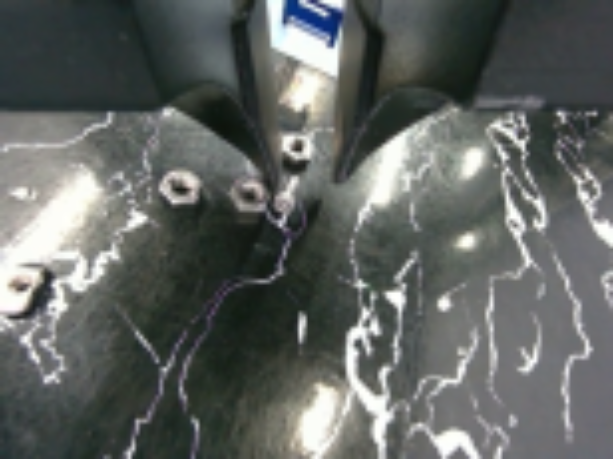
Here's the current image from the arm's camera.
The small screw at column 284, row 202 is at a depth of 15 centimetres.
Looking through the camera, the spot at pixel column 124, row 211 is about 13 centimetres away.
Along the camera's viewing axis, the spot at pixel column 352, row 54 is 9 centimetres out.
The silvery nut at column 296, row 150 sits 16 centimetres from the camera.
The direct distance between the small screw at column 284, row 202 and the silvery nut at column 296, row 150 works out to 3 centimetres.
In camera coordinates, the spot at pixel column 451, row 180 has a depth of 18 centimetres.
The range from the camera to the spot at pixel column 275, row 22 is 20 centimetres.
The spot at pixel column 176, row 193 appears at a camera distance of 14 centimetres.
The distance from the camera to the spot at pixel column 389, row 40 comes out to 6 centimetres.
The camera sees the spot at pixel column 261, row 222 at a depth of 14 centimetres.
